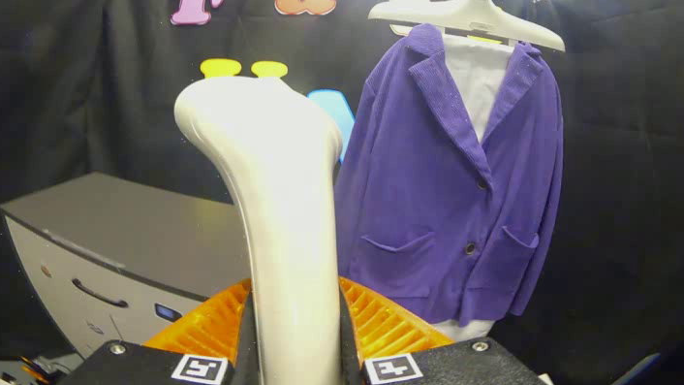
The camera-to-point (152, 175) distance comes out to 99.3 centimeters.
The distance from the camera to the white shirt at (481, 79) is 46.3 centimeters.
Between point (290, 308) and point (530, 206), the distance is 50.8 centimeters.
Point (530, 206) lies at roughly 48.3 centimeters from the camera.
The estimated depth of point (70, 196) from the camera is 47.7 centimeters.
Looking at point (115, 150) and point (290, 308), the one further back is point (115, 150).
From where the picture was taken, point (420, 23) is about 46.6 centimeters away.
